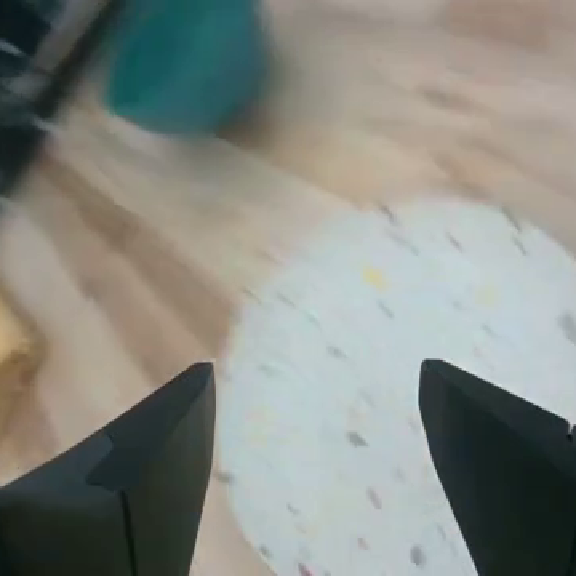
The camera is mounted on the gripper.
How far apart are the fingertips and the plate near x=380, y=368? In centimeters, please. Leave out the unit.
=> 16.5
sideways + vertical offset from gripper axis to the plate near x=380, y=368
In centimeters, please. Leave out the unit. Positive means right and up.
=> [4.6, -7.5]
